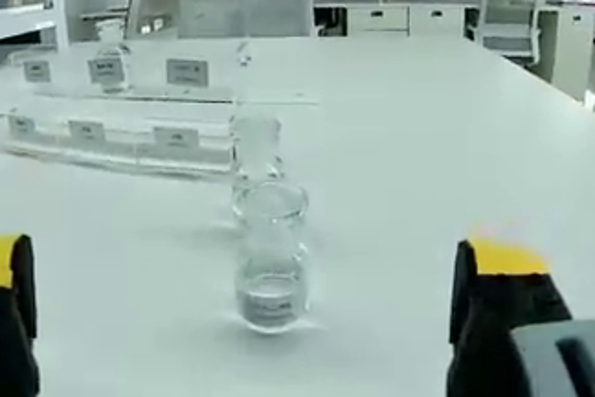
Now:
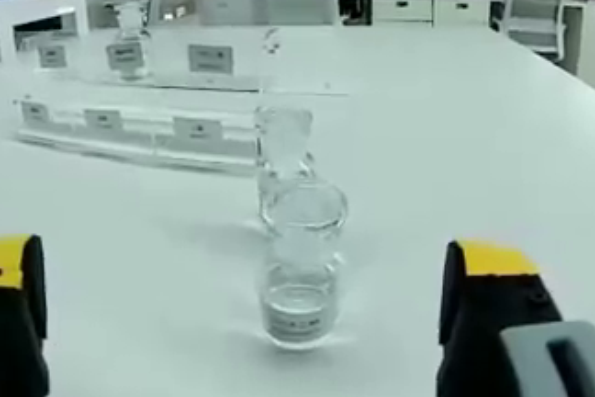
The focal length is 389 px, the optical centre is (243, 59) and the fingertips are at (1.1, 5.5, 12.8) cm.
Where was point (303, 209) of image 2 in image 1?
[267, 202]
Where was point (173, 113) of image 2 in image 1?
[153, 123]
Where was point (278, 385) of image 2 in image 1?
[255, 369]
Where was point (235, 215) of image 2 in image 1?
[213, 218]
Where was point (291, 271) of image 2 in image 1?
[261, 261]
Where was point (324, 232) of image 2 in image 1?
[287, 222]
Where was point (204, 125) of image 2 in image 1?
[183, 134]
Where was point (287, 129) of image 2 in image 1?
[257, 136]
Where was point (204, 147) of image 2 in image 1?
[183, 155]
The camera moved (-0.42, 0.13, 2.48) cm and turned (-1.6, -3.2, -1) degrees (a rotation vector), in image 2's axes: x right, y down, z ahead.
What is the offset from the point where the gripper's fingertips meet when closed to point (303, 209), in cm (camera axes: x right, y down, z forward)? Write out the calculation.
Match in image 1: (267, 202)
Lens distortion: too large to triangulate
Depth by eye ≈ 15.9 cm
Right of the camera ≈ 2.6 cm
Down from the camera ≈ 6.6 cm
Offset = (right, down, depth) - fingertips = (2.6, 6.6, 15.9) - (1.1, 5.5, 12.8) = (1.5, 1.1, 3.1) cm
Between the fingers? no
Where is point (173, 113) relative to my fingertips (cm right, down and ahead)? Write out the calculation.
Match in image 1: (153, 123)
Lens distortion: small
Without the rotation = (153, 123) rotated by (1.6, 3.2, 1) degrees = (175, 110)
Parallax in y = 110 - 113 = -3 px, too small to triangulate
Depth by eye ≈ 38.5 cm
Right of the camera ≈ -7.1 cm
Down from the camera ≈ 5.4 cm
Offset = (right, down, depth) - fingertips = (-7.1, 5.4, 38.5) - (1.1, 5.5, 12.8) = (-8.2, -0.1, 25.7) cm
Between the fingers? no
